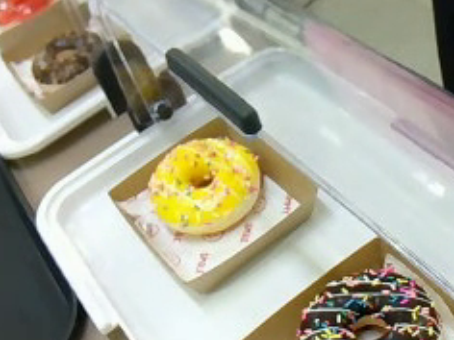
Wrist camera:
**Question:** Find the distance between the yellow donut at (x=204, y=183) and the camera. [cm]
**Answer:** Depth: 58.0 cm.

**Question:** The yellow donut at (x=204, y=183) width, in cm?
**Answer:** 9.3 cm or so.

